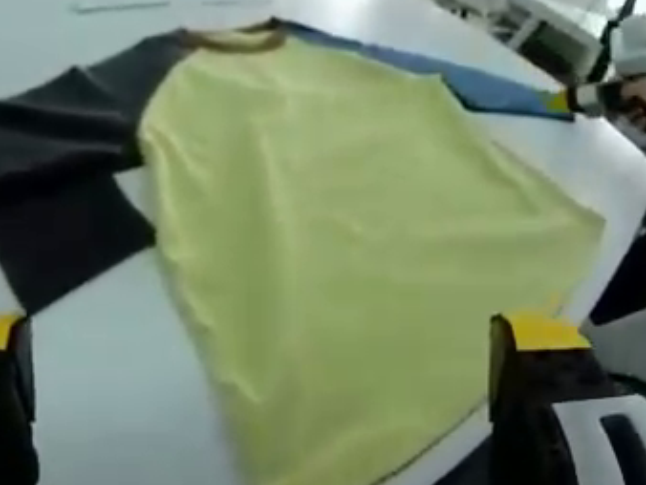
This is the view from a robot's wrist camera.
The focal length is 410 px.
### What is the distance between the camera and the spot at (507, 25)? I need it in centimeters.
Its depth is about 217.6 cm.

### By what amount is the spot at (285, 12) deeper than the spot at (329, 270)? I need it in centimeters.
It's 26.6 cm deeper.

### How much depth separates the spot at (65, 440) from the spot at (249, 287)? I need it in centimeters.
By about 7.9 cm.

